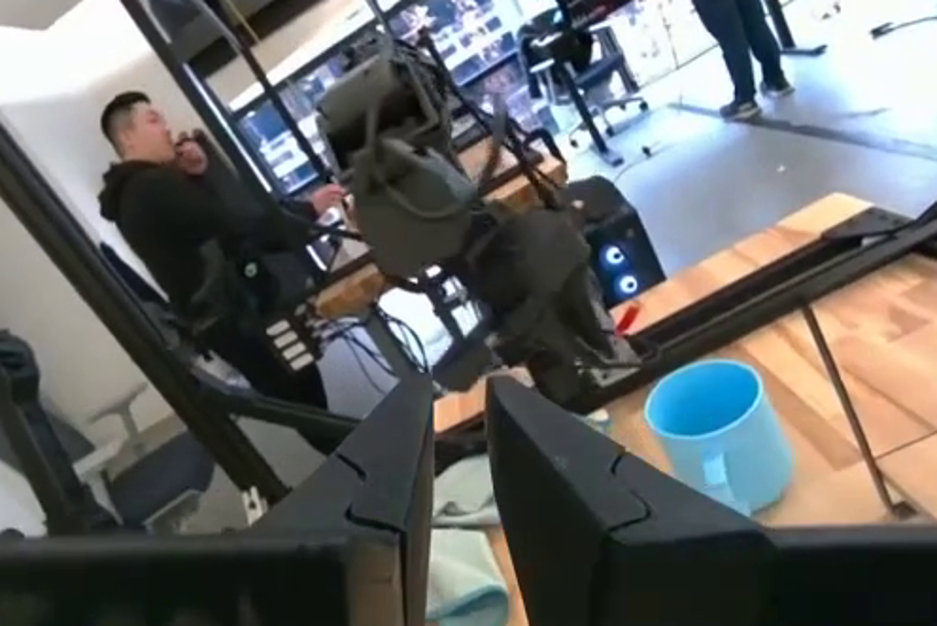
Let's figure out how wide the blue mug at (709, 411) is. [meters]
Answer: It's about 0.079 m across.
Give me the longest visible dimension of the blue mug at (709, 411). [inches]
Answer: Roughly 4.5 in.
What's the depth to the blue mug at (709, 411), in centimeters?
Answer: The depth is 48.5 cm.
